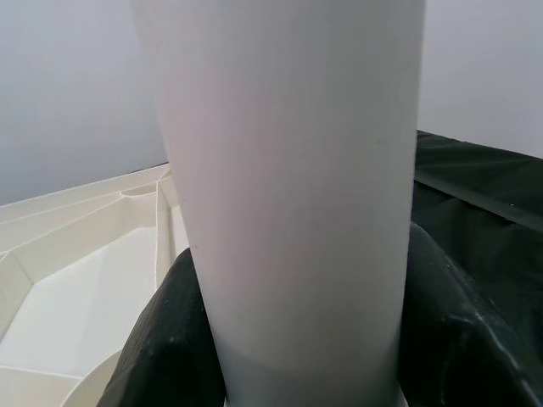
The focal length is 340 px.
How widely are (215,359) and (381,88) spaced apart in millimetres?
55

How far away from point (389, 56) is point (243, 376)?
0.059 m

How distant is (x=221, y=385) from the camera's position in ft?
0.216

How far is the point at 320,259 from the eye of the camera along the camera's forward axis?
52 mm

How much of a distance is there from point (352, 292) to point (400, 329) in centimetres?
1.5

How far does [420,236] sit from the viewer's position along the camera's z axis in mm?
70

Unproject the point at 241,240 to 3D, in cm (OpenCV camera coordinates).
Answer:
(-0.5, 0.6, 5.3)

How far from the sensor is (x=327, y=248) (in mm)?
52

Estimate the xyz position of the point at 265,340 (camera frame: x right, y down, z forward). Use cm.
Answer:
(-0.1, 2.3, 5.6)

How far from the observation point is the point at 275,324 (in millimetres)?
55

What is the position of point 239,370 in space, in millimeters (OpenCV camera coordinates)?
(-6, 30, 61)

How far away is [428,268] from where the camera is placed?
0.199 feet

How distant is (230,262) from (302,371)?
2.2 centimetres

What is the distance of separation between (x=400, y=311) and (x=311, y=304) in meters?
0.017

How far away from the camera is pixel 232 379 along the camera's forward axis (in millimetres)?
64

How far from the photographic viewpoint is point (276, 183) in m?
0.051

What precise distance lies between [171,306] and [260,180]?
0.028m

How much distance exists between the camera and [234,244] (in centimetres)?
5.3
